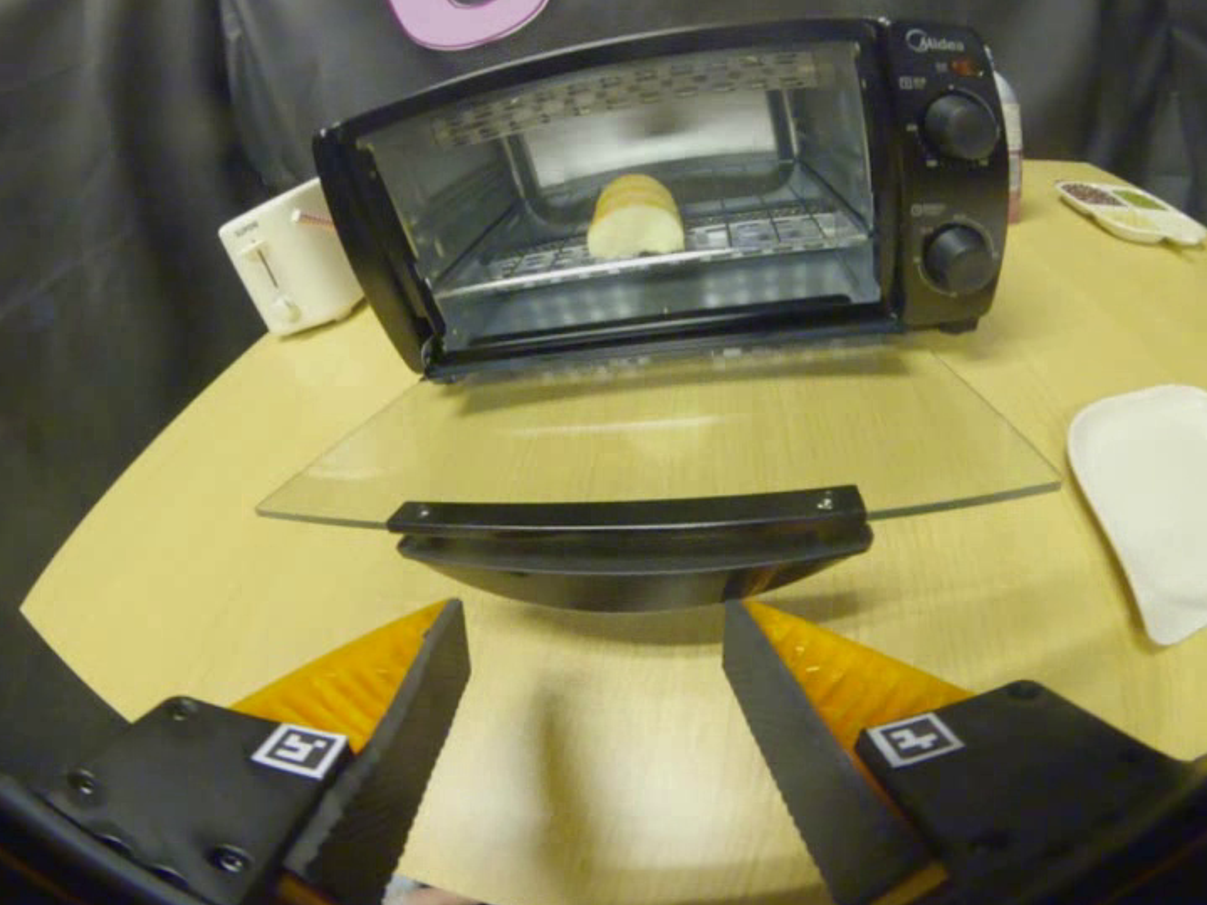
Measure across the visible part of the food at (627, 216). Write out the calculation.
Real size ≈ 4.7 cm
Edge pixels: (589, 221), (678, 210)
Size in pixels = √((678 − 589)² + (221 − 210)²) = 90 px
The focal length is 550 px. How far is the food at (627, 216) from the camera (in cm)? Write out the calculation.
Depth = focal length × real size / size in pixels = 550 × 4.7 / 90 = 28.7 cm
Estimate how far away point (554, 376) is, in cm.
35.8
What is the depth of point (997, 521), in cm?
18.7
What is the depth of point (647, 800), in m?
0.13
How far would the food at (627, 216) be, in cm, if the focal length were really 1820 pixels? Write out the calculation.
Depth = focal length × real size / size in pixels = 1820 × 4.7 / 90 = 95.0 cm
